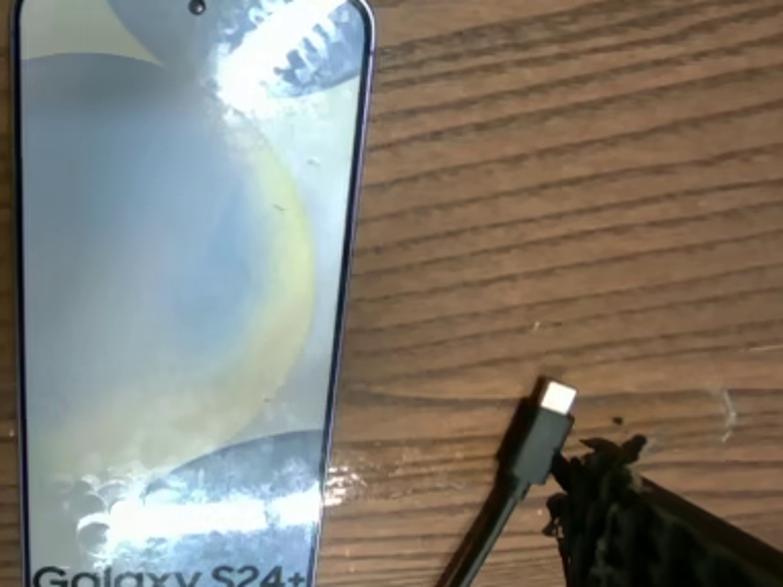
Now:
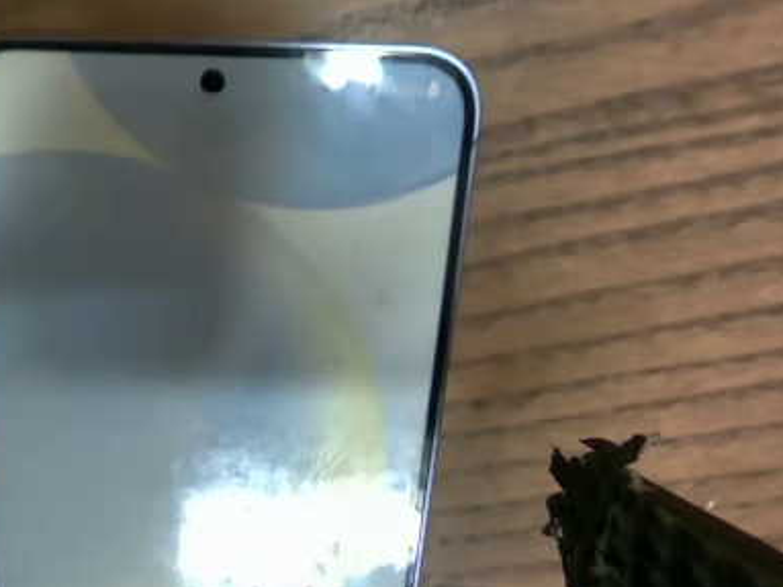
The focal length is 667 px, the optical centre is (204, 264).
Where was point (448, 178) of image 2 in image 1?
[355, 77]
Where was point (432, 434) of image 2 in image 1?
[346, 262]
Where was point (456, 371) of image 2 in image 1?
[363, 226]
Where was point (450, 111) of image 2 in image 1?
[356, 31]
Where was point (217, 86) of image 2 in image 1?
[200, 10]
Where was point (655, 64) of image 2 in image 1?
[490, 7]
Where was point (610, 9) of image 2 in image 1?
out of view
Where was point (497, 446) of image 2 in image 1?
[393, 281]
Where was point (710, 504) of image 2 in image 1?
[537, 323]
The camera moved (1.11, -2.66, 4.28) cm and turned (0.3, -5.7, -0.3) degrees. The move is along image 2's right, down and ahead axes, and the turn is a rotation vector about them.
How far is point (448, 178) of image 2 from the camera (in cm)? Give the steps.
In image 1: (355, 77)
Lens distortion: small
With the camera's turn undone = (355, 77) rotated by (-0.3, 5.7, 0.3) degrees = (427, 77)
Parallax in y = 77 - 178 = -101 px
Pixels from centre = 77 - 264 = -187 px
Depth = (focal length × move down - pixels from centre × move ahead) / parallax = (667 × (-2.66) - (-187) × 4.28) / (-101) = (-1774.22 - (-800.36)) / (-101) = -973.86 / (-101) = 9.6 cm
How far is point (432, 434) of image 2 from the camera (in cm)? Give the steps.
In image 1: (346, 262)
Lens distortion: small
With the camera's turn undone = (346, 262) rotated by (-0.3, 5.7, 0.3) degrees = (417, 266)
Parallax in y = 266 - 434 = -168 px
Pixels from centre = 266 - 264 = 2 px
Depth = (focal length × move down - pixels from centre × move ahead) / parallax = (667 × (-2.66) - 2 × 4.28) / (-168) = (-1774.22 - 8.56) / (-168) = -1782.78 / (-168) = 10.6 cm
